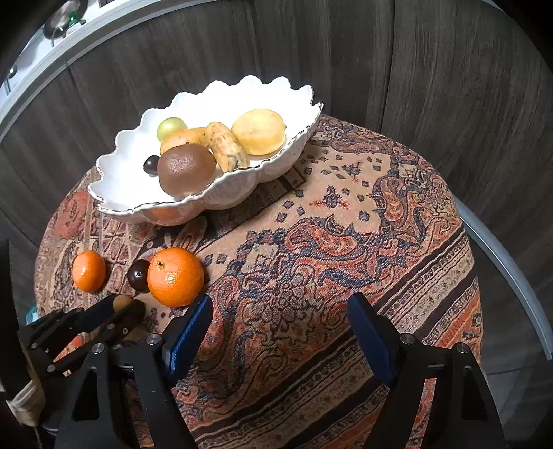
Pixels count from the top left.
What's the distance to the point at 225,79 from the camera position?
42.7 cm
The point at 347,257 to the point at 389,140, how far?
19.6 cm
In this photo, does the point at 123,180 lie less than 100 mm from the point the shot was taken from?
no
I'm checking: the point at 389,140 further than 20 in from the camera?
no
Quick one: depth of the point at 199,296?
10.5 cm
